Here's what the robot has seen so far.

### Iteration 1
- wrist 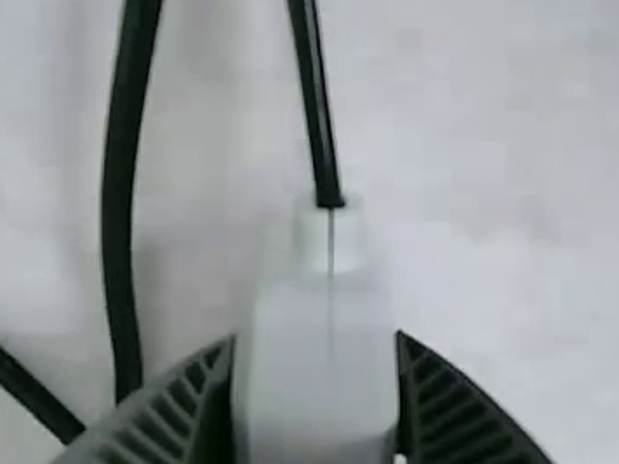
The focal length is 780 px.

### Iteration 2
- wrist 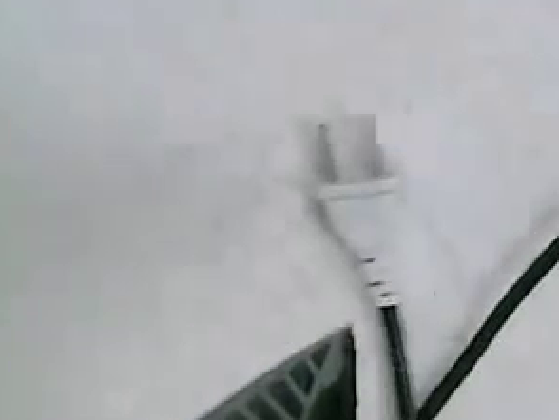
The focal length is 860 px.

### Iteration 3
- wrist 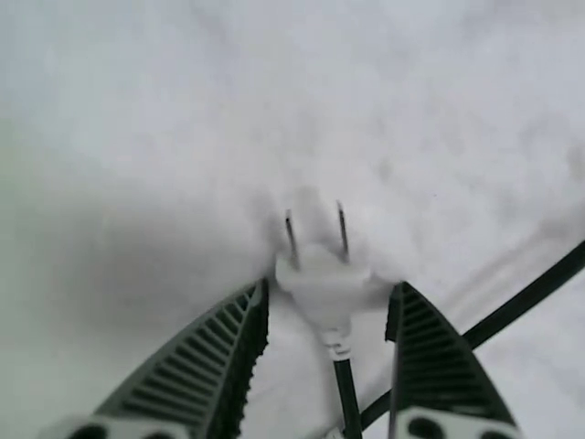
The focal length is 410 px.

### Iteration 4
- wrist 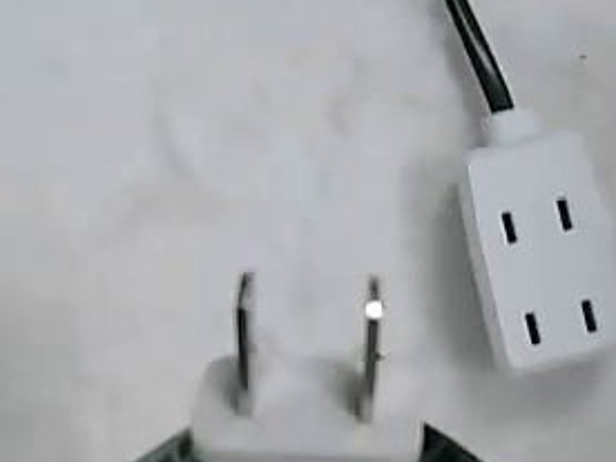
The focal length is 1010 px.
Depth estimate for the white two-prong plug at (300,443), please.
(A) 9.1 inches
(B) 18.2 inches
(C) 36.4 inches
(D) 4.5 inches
(D)

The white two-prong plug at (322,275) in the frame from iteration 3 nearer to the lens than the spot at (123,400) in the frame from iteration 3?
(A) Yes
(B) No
(B)

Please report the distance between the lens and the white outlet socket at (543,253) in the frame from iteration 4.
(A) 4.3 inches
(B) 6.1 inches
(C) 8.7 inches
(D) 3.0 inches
(C)

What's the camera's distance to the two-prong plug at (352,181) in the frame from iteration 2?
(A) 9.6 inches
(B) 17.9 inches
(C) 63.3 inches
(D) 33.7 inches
(A)

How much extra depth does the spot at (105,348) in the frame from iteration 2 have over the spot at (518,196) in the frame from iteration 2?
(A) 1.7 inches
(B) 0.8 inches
(A)

